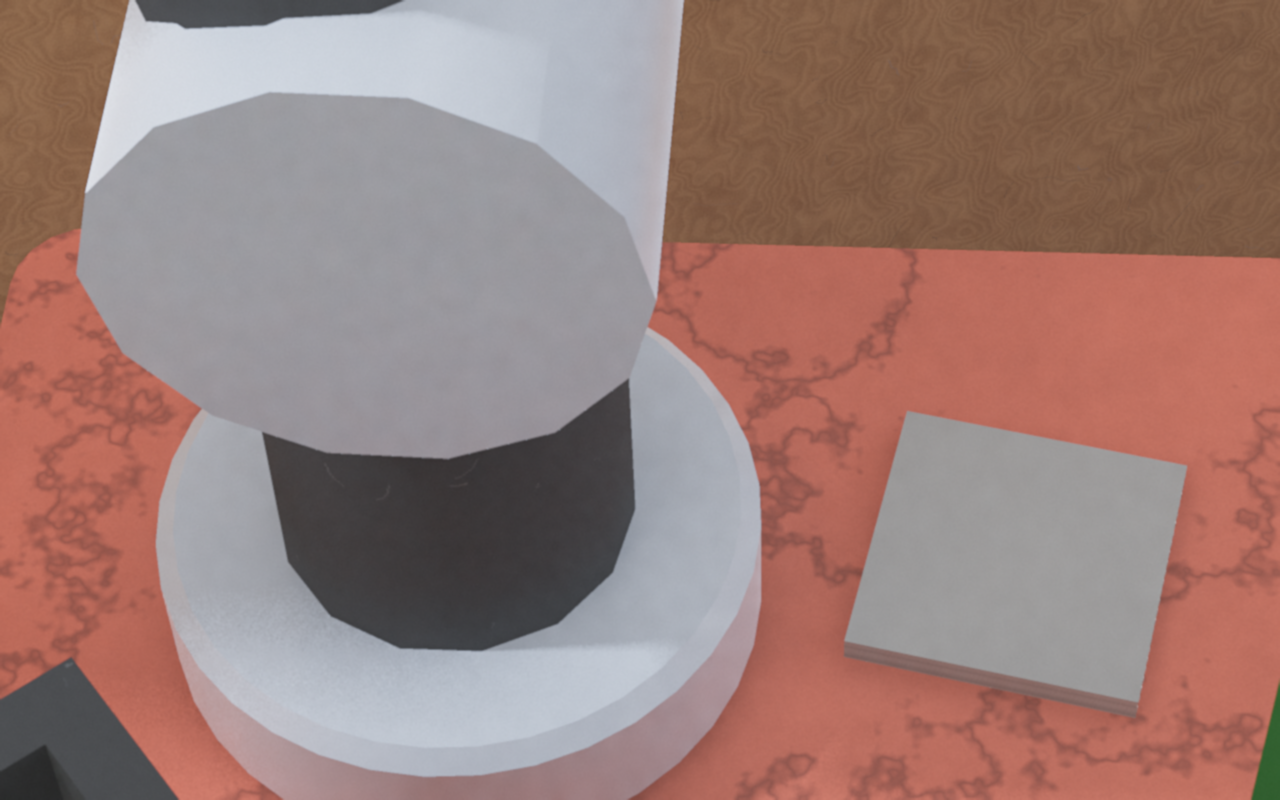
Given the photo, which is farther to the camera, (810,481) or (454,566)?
(810,481)

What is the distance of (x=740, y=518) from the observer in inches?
25.90

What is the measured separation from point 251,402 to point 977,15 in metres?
0.518

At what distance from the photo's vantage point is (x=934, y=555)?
27.01 inches

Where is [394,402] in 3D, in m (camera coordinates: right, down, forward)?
(-0.041, 0.000, 0.551)

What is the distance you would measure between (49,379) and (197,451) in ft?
0.234

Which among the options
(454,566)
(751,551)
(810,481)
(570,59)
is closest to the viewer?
(570,59)

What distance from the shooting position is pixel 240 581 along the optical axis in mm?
652

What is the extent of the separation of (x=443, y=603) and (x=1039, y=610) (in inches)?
5.13

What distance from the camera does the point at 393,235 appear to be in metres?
0.516

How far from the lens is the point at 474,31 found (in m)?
0.503

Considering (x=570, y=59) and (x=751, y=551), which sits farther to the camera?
(x=751, y=551)

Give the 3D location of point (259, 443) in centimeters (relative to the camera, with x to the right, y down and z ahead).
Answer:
(-7.8, 0.9, 67.3)

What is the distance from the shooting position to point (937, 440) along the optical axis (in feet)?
2.310

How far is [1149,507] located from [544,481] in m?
0.153

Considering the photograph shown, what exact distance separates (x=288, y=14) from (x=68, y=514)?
234 mm

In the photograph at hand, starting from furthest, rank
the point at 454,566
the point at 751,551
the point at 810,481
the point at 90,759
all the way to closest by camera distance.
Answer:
the point at 810,481, the point at 751,551, the point at 454,566, the point at 90,759

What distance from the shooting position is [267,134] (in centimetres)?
49.9

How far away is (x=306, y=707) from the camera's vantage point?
63.4 cm

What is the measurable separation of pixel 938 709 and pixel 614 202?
0.199 metres

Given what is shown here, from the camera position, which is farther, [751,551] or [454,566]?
[751,551]

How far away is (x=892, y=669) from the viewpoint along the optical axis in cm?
67.7

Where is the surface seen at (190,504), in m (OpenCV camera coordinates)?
(-0.091, 0.021, 0.664)
